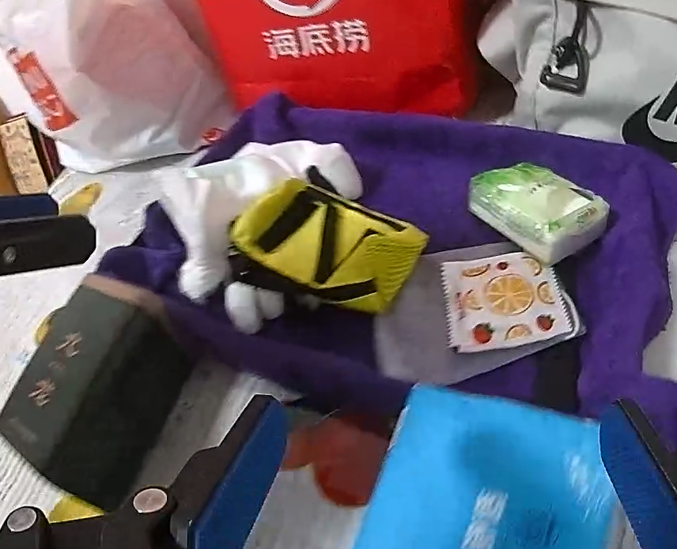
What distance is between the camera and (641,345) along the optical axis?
7.36 inches

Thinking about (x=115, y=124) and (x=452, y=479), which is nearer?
(x=452, y=479)

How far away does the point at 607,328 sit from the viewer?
210 mm

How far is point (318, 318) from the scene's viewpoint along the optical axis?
0.938 feet

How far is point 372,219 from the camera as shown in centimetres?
29.2

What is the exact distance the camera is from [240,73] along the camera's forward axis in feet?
1.391

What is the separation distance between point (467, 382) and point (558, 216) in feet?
0.346

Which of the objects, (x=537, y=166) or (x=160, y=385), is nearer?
(x=160, y=385)

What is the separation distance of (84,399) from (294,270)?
0.137 meters

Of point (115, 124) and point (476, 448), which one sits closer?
point (476, 448)

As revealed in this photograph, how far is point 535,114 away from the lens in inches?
12.18

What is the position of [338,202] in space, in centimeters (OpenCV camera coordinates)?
(-0.1, -4.5, 30.7)

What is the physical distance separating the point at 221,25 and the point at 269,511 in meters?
0.381

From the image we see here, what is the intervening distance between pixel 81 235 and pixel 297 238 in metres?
0.146

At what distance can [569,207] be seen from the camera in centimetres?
25.0

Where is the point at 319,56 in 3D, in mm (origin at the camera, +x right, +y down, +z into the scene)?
(-22, -179, 375)

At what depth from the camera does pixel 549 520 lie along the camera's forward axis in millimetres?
134

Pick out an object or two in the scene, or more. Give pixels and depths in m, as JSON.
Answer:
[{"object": "pouch", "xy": [330, 252], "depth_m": 0.283}, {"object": "towel", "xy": [433, 141], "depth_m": 0.345}]
